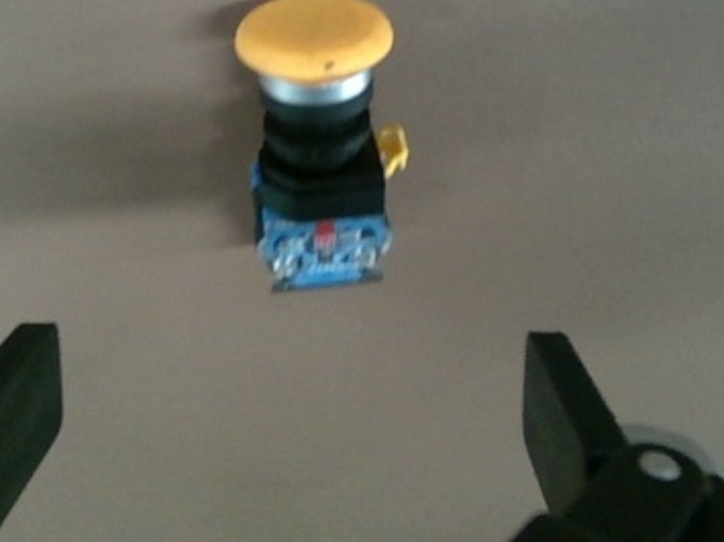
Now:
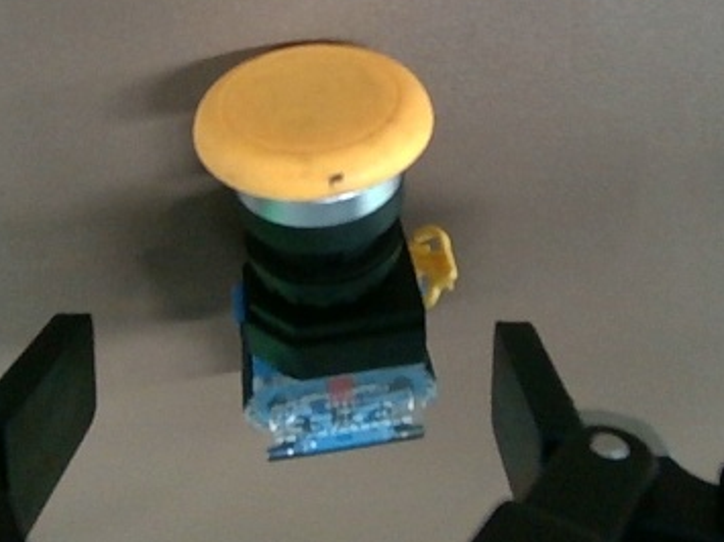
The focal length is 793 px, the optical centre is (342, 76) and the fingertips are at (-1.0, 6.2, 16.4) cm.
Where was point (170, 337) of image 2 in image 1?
[201, 211]
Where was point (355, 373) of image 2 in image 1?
[336, 220]
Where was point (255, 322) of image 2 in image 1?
[268, 181]
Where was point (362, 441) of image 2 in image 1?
[338, 280]
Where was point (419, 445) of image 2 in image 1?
[378, 287]
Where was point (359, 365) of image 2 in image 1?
[339, 213]
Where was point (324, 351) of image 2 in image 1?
[315, 201]
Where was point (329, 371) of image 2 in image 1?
[318, 217]
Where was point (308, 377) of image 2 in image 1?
[303, 221]
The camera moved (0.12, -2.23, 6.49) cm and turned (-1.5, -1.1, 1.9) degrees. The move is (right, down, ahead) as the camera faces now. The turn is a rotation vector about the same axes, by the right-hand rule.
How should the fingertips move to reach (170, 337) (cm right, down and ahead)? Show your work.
In image 1: (201, 211)
Lens distortion: small
Without the rotation = (201, 211) rotated by (1.5, 1.1, -1.9) degrees = (221, 194)
Parallax in y = 194 - 337 = -143 px
Pixels from centre = 194 - 76 = 118 px
Depth = (focal length * move down - pixels from centre * move ahead) / parallax = (793 * (-2.23) - 118 * 6.49) / (-143) = (-1768.39 - 765.82) / (-143) = -2534.21 / (-143) = 17.7 cm
Right of the camera = (x - centre x) * depth / focal length = (170 - 342) * 17.7 / 793 = -3.8 cm
Down from the camera = (y - centre y) * depth / focal length = (337 - 76) * 17.7 / 793 = 5.8 cm
From the fingertips = (right, down, depth) - fingertips = (-3.8, 5.8, 17.7) - (-1.0, 6.2, 16.4) = (-2.8, -0.4, 1.3) cm
If I closed now, would that point be between the fingertips? maybe
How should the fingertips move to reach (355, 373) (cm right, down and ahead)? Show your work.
In image 1: (336, 220)
Lens distortion: small
Without the rotation = (336, 220) rotated by (1.5, 1.1, -1.9) degrees = (356, 199)
Parallax in y = 199 - 373 = -174 px
Pixels from centre = 199 - 76 = 123 px
Depth = (focal length * move down - pixels from centre * move ahead) / parallax = (793 * (-2.23) - 123 * 6.49) / (-174) = (-1768.39 - 798.27) / (-174) = -2566.66 / (-174) = 14.8 cm
Right of the camera = (x - centre x) * depth / focal length = (355 - 342) * 14.8 / 793 = 0.2 cm
Down from the camera = (y - centre y) * depth / focal length = (373 - 76) * 14.8 / 793 = 5.5 cm
From the fingertips = (right, down, depth) - fingertips = (0.2, 5.5, 14.8) - (-1.0, 6.2, 16.4) = (1.2, -0.7, -1.6) cm
If I closed now, would that point be between the fingertips? yes
